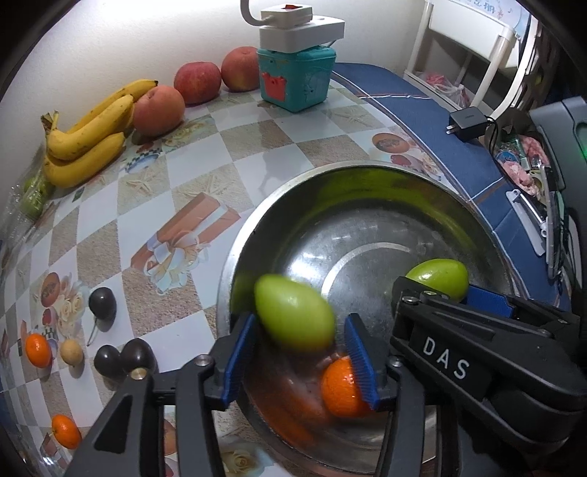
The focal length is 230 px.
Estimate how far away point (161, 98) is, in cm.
18.1
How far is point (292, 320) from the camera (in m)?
0.117
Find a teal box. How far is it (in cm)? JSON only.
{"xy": [294, 80], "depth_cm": 19.9}
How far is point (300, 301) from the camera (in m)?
0.120
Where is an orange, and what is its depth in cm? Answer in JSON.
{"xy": [341, 393], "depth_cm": 10.3}
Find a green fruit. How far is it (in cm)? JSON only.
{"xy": [294, 313], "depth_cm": 11.8}
